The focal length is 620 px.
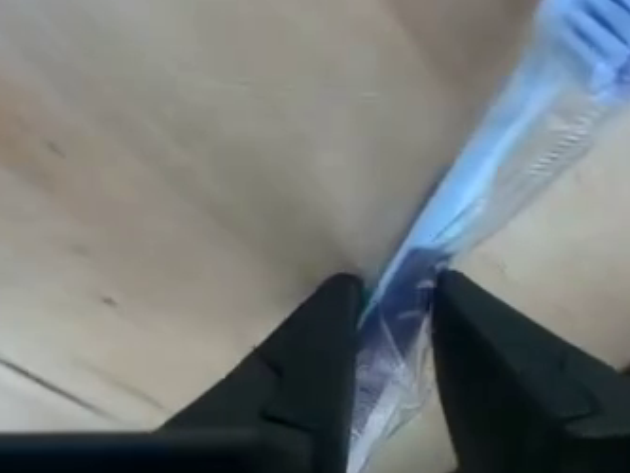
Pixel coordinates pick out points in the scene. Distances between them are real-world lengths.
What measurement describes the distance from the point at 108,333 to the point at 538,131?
0.086 m

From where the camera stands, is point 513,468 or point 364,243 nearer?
point 513,468

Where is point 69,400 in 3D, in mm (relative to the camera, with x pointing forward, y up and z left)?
(130, -33, 50)

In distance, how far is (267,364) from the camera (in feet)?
0.236

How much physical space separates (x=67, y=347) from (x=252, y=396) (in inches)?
2.73

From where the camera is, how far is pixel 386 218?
111 mm

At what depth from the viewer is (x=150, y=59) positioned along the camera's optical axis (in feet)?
0.293

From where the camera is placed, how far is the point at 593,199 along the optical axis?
4.44 inches

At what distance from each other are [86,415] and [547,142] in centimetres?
10.5

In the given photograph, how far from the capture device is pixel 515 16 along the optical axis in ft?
0.297

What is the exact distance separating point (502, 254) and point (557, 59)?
0.041 metres

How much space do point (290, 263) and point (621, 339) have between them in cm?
8.4

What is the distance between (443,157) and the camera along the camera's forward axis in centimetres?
10.5

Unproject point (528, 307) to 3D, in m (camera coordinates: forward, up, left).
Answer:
(0.129, -0.015, -0.046)

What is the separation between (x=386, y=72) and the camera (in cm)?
9.6

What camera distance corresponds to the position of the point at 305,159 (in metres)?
0.103

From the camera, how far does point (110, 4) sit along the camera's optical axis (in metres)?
0.084

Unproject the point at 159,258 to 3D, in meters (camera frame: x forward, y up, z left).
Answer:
(0.111, -0.004, 0.027)

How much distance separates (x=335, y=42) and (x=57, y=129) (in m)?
0.044

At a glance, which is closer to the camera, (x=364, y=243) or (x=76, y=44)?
(x=76, y=44)

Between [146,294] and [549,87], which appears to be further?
[146,294]

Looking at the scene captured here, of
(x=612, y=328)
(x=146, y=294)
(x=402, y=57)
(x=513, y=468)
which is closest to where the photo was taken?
(x=513, y=468)

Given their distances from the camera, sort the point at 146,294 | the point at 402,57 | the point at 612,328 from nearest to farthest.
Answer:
the point at 402,57 → the point at 146,294 → the point at 612,328
